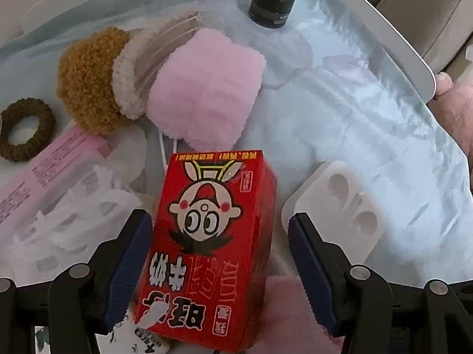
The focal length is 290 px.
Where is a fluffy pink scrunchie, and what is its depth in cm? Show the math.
Location: (204, 90)
Opposite edges: (161, 67), (250, 112)
Size in pixels = √((250 - 161)² + (112 - 67)²) = 100 px
Physical size ≈ 4.9 cm
Distance = focal length × physical size / size in pixels = 290 × 4.9 / 100 = 14.2 cm
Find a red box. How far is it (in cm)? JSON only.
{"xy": [201, 282], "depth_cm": 9.7}
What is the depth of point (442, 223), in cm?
17.3
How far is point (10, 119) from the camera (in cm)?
15.7
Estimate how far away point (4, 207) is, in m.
0.136
